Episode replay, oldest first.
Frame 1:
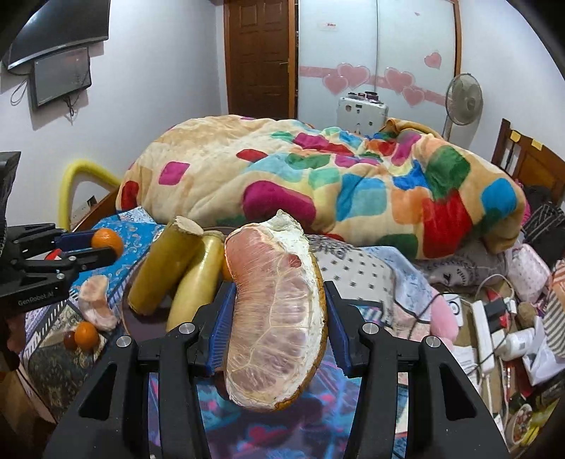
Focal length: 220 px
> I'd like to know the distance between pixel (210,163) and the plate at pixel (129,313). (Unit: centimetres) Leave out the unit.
46
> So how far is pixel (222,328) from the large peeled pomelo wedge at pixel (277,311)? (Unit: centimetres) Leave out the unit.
3
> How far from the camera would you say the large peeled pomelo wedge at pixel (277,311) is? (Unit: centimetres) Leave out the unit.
10
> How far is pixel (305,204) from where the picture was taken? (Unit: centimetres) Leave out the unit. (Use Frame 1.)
43
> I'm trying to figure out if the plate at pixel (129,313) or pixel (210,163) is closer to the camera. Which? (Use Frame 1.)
plate at pixel (129,313)
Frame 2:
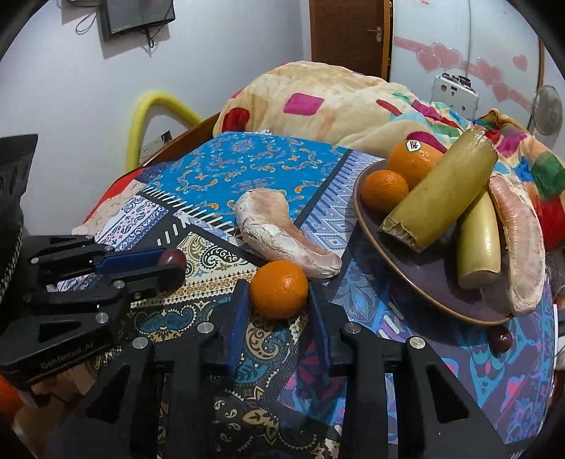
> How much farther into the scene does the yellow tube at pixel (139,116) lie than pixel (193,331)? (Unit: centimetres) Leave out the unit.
77
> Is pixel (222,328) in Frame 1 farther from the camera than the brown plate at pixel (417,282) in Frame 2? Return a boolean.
false
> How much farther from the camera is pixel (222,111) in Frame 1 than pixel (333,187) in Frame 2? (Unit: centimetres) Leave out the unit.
226
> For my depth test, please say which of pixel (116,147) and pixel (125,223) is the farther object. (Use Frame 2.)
pixel (116,147)
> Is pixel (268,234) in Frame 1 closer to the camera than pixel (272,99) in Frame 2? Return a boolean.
true
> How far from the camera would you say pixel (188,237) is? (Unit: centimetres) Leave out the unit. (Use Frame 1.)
18
